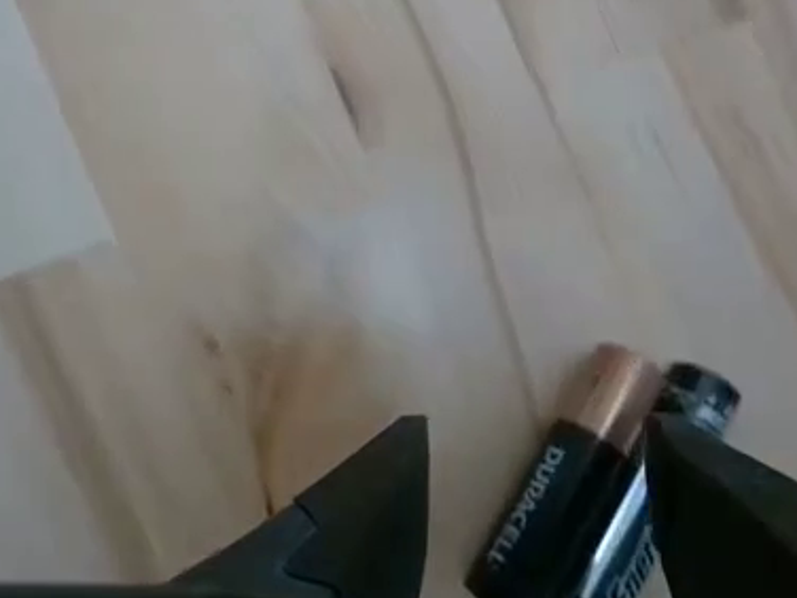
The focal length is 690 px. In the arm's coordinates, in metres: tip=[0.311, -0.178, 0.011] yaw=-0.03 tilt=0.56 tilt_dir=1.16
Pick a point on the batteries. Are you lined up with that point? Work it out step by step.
Batteries: at (596, 490)
Spot straight below the gripper: (511, 446)
Gap right in the picture ~ 0.012 m
Gap up in the picture ~ -0.008 m
Picture right, in the arm's axes = (cos(yaw), sin(yaw)) = (cos(-0.03), sin(-0.03)) = (1.000, -0.030)
Picture up, in the arm's axes = (-sin(yaw), cos(yaw)) = (0.030, 1.000)
Move = gap right * picture right + gap up * picture up = 0.012 * (1.000, -0.030) + (-0.008) * (0.030, 1.000) = (0.012, -0.008) m
Goal = tip + move = (0.311, -0.178) + (0.012, -0.008) = (0.323, -0.186) m
Length of the move = sqrt(0.012**2 + (-0.008)**2) = 0.014 m
Lined up (within 0.02 m)? 0.014 < 0.02, so yes
